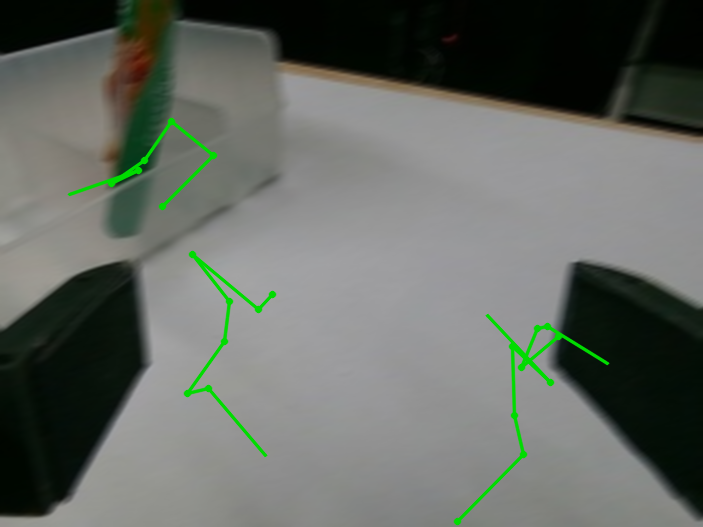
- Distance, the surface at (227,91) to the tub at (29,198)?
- About 16.0 centimetres.
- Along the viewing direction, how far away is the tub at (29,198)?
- Approximately 31.5 centimetres.
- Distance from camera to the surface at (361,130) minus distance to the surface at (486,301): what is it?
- The gap is 16.6 centimetres.
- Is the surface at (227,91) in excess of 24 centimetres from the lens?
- Yep.
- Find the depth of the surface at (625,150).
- 37.2 centimetres, roughly.
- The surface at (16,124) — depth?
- The depth is 28.5 centimetres.
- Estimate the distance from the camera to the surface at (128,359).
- Maybe 8.5 centimetres.
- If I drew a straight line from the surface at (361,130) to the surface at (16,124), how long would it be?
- They're about 25.3 centimetres apart.
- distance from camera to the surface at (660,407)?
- About 7.8 centimetres.
